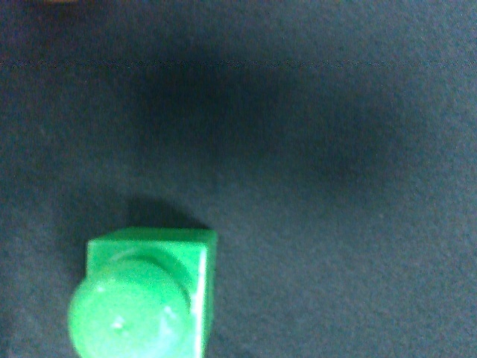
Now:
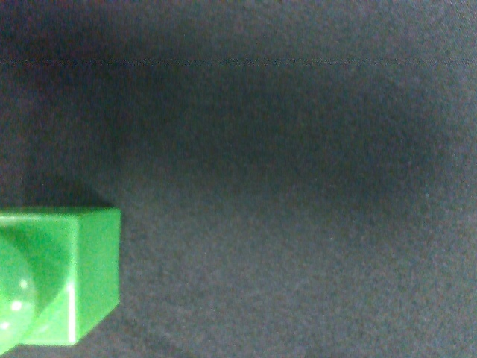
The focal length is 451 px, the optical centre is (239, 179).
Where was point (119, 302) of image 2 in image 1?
[213, 317]
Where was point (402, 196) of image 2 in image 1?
out of view
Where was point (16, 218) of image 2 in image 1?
[152, 244]
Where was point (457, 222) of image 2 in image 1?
out of view
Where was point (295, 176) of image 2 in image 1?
[380, 205]
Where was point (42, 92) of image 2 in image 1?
[148, 122]
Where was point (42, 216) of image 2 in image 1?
[175, 243]
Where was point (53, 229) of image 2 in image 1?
[184, 254]
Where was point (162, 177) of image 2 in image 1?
[255, 203]
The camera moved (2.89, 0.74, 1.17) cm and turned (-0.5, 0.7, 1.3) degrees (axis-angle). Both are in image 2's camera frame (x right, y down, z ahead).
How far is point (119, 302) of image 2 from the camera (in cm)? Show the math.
Match in image 1: (213, 317)
Lens distortion: small
Corrected for the turn = (213, 317) rotated by (0.5, -0.7, -1.3) degrees = (211, 313)
Shift in x = 211 - 119 = 92 px
Pixels from centre = 211 - 239 = -28 px
Depth = (focal length * move right - pixels from centre * move ahead) / shift = (451 * 2.89 - (-28) * 1.17) / 92 = (1303.39 - (-32.76)) / 92 = 1336.15 / 92 = 14.5 cm
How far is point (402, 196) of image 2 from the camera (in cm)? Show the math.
Match in image 1: out of view, so can't triangulate
Depth ≈ 14.5 cm
